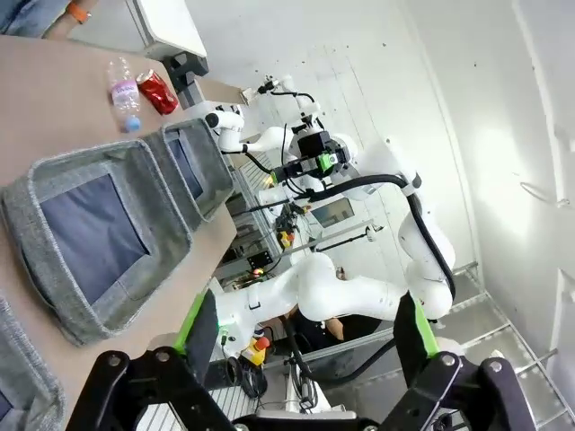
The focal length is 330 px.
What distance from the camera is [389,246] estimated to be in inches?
135.18

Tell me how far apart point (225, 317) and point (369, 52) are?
309.3 centimetres

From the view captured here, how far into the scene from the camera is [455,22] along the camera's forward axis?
2.249m

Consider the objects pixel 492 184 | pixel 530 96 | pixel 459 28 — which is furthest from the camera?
pixel 492 184

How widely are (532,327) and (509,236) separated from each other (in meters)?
0.919

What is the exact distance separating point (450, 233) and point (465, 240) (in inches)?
9.33

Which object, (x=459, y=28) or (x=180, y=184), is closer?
(x=180, y=184)

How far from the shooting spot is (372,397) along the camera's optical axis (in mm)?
2715

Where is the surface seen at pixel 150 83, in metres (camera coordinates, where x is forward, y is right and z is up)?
(0.687, -0.339, 0.334)

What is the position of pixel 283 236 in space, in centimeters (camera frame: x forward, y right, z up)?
(209.2, -5.0, -9.6)

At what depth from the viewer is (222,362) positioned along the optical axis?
2.574 feet

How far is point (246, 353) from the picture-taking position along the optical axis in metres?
0.988

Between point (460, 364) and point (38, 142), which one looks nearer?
point (460, 364)

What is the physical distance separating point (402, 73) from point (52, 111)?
3356 mm

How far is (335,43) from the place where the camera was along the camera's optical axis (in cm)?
300.4

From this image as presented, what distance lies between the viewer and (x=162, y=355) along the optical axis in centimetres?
9.8

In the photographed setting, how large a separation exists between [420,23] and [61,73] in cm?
358.1

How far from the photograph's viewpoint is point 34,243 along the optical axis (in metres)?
0.276

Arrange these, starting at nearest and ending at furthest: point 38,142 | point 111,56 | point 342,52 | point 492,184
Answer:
1. point 38,142
2. point 111,56
3. point 492,184
4. point 342,52

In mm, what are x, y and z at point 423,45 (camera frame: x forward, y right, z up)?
(2975, 1432, 1909)

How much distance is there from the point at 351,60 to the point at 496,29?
5.197 feet

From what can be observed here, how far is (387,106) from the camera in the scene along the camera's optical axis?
3.177m

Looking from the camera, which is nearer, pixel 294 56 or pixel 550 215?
pixel 550 215
